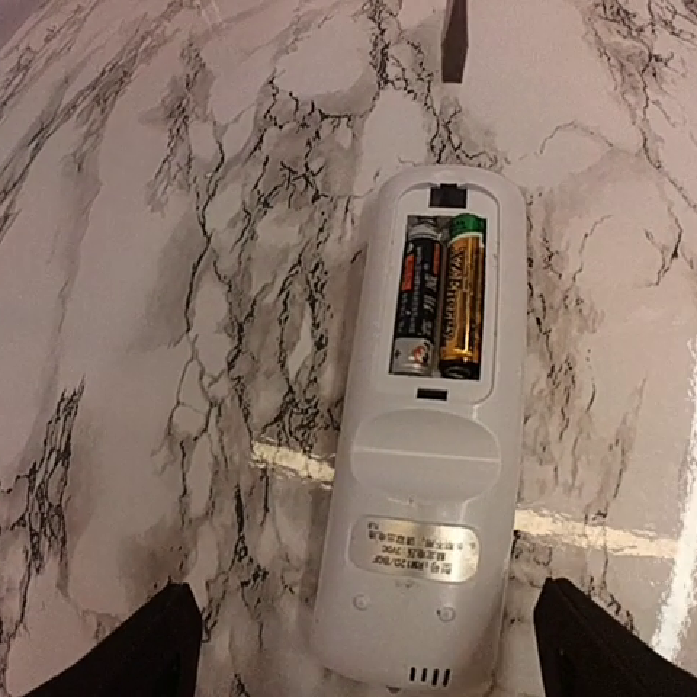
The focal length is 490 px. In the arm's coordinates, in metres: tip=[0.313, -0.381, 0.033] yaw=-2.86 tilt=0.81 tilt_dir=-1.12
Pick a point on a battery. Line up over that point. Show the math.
Battery: pixel (463, 286)
Where the gripper would land: (370, 611)
Error right in the image ~ 0.025 m
Error up in the image ~ 0.075 m
Image right, in the arm's axes = (cos(yaw), sin(yaw)) = (cos(-2.86), sin(-2.86)) = (-0.961, -0.278)
Image up, in the arm's axes = (-sin(yaw), cos(yaw)) = (0.278, -0.961)
Move = error right * image right + error up * image up = 0.025 * (-0.961, -0.278) + 0.075 * (0.278, -0.961) = (-0.003, -0.079) m
New position = tip + move = (0.313, -0.381) + (-0.003, -0.079) = (0.310, -0.460) m
Length of the move = sqrt((-0.003)**2 + (-0.079)**2) = 0.079 m
Lined up before the move (within 0.02 m)? 0.079 >= 0.02, so no
